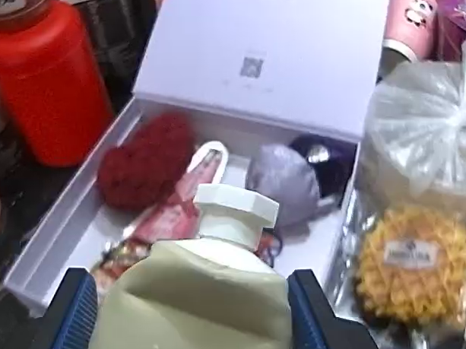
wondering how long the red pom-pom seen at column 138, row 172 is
In the real world, the longest dimension of the red pom-pom seen at column 138, row 172 is about 99 millimetres.
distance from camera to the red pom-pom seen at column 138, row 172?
The red pom-pom seen at column 138, row 172 appears at a camera distance of 387 millimetres.
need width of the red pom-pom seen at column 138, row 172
In reality, the red pom-pom seen at column 138, row 172 is 59 millimetres wide.
